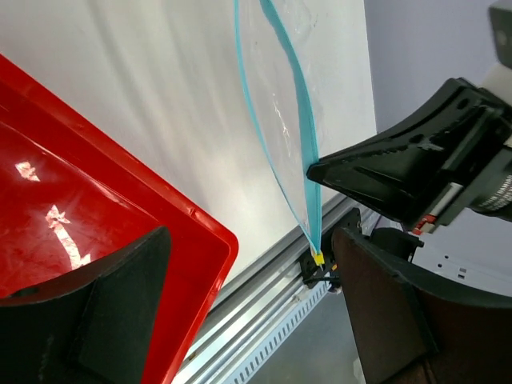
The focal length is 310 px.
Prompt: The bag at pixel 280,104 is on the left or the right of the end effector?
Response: Right

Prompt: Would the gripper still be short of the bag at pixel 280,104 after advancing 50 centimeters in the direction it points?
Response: No

